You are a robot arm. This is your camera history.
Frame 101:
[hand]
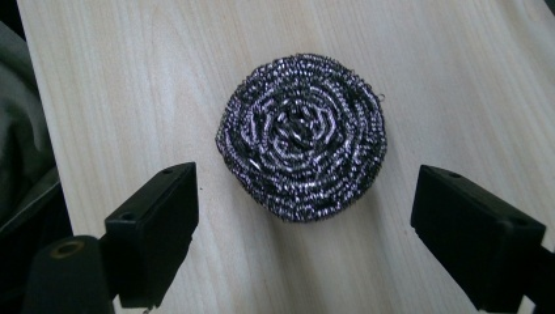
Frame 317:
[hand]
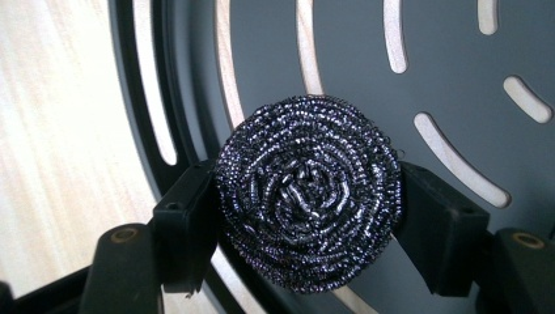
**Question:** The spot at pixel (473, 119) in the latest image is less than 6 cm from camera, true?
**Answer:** No.

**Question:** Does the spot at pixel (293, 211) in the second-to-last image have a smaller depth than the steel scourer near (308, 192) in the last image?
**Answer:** No.

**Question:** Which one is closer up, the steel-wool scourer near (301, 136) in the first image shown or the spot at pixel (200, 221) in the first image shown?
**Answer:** The steel-wool scourer near (301, 136) in the first image shown.

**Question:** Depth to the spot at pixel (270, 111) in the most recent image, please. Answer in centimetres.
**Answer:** 7.5 cm.

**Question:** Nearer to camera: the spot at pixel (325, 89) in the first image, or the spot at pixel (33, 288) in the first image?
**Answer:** The spot at pixel (33, 288) in the first image.

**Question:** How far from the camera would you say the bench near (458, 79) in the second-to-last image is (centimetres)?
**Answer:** 12.7 cm.

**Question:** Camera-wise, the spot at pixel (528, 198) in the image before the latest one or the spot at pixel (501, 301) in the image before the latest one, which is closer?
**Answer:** The spot at pixel (501, 301) in the image before the latest one.

